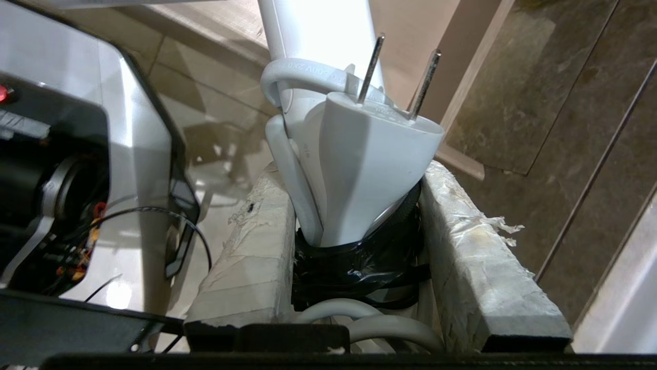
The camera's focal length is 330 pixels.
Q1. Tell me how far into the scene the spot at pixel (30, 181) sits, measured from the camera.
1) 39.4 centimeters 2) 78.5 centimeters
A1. 1

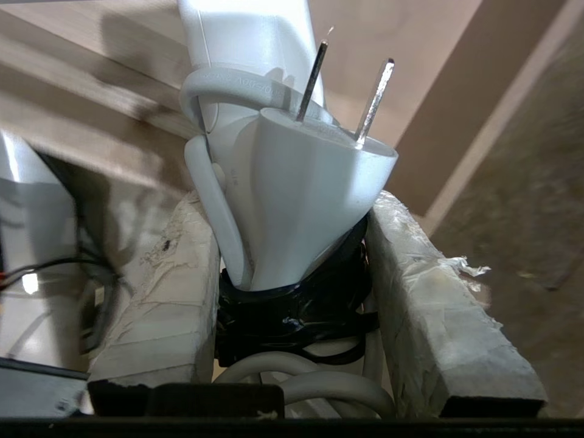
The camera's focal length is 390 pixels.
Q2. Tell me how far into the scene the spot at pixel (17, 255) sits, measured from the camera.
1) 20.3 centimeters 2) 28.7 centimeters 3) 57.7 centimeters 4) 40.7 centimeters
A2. 4

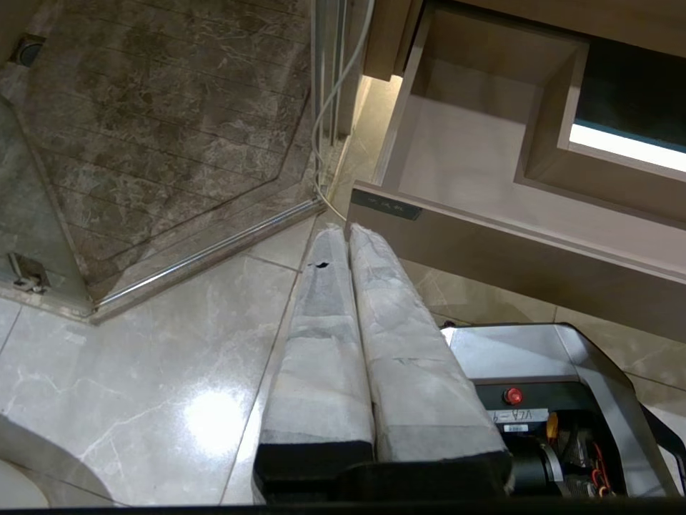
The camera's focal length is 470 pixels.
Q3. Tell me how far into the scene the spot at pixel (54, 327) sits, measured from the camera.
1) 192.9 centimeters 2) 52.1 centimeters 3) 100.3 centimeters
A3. 2

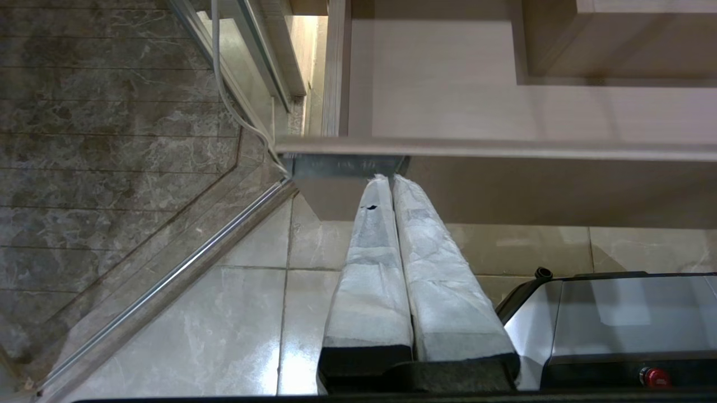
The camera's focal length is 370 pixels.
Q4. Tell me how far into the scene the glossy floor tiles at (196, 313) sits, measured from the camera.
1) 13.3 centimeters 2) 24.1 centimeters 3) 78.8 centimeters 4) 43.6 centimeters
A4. 4

